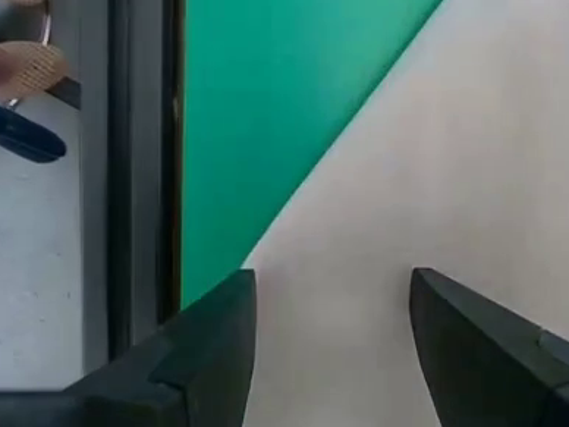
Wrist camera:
If I'm looking through this camera, how far away is the surface at (x=442, y=129)? Report lengths in inches. Return JSON.
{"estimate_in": 4.5}

What's the 3D distance the surface at (x=442, y=129) to the surface at (x=470, y=49)? Report lengths in inches. Return JSON.
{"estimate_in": 0.8}

how far away is the surface at (x=270, y=341) from the camera in this shot
Report lengths in inches. Return JSON.
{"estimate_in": 4.6}

Tell me the distance between the surface at (x=283, y=276) and the surface at (x=208, y=115). Report lengths in inches. Return JSON.
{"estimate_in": 1.7}

Can you tell how far the surface at (x=208, y=115) is from the camera? Report lengths in inches. Return JSON.
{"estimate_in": 4.6}

I need to know which of the surface at (x=230, y=357) and the surface at (x=285, y=134) is farther from the camera. Return JSON.
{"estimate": "surface at (x=285, y=134)"}

